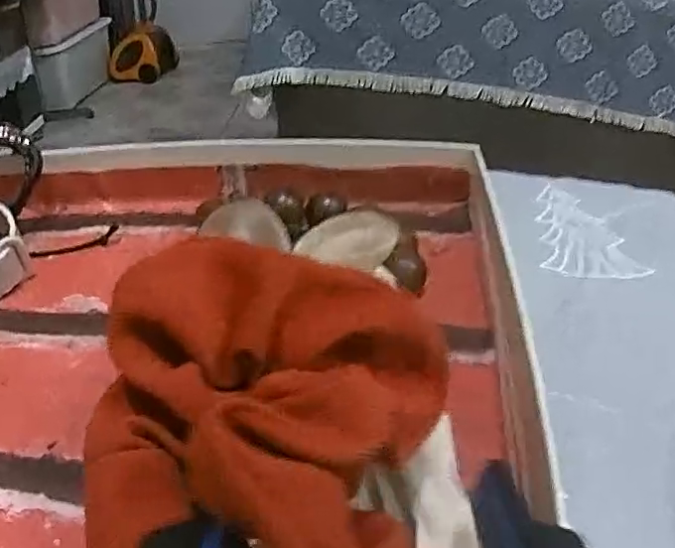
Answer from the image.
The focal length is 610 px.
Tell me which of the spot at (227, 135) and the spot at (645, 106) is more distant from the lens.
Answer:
spot at (227, 135)
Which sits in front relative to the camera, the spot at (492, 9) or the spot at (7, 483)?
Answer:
spot at (7, 483)
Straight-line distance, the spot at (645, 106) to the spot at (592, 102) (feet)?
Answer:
0.5
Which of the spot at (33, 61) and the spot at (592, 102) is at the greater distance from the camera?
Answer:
spot at (33, 61)
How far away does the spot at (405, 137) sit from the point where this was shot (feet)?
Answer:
4.8
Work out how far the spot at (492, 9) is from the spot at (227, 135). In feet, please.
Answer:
4.2
